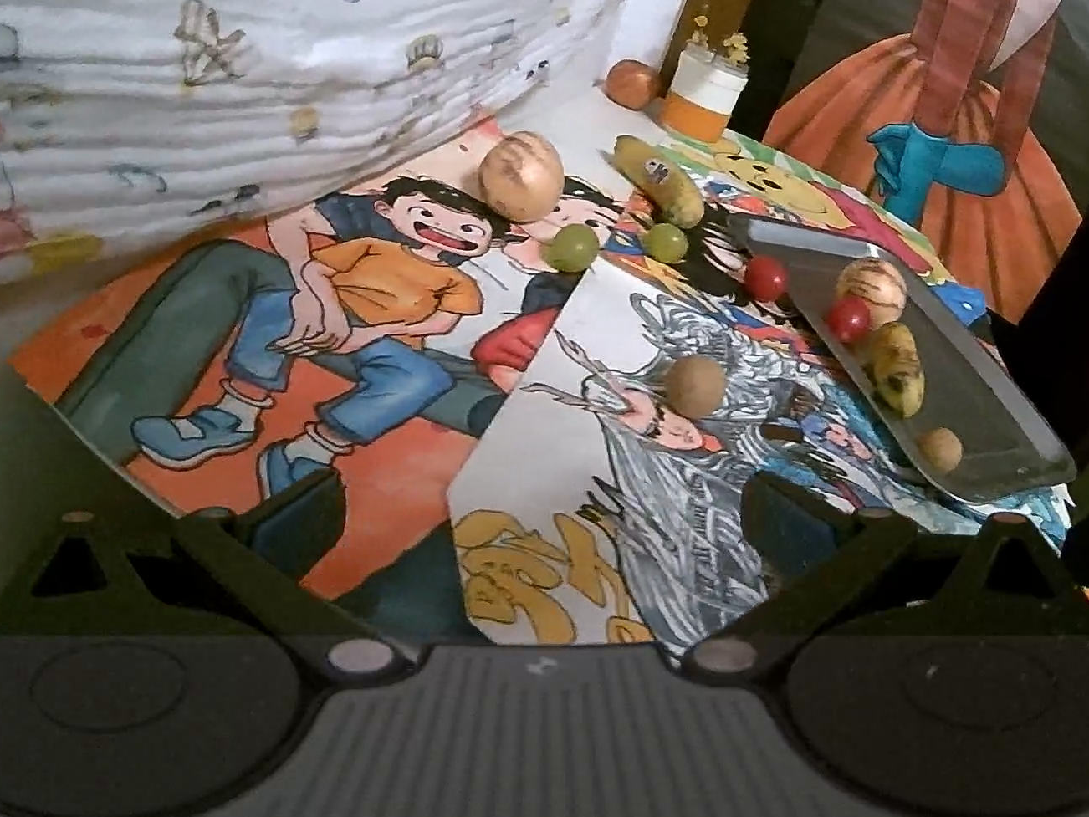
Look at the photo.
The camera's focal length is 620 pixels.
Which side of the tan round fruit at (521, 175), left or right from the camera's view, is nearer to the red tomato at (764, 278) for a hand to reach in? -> right
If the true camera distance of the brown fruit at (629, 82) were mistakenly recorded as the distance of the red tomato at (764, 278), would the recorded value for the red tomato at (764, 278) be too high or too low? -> too high
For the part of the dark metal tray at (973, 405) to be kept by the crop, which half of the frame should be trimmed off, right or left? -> left
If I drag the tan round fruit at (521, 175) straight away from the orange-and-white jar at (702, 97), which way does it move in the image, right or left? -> left
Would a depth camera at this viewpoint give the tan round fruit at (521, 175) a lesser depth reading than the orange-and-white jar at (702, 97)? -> yes
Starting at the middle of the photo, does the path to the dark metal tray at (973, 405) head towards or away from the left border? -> away from
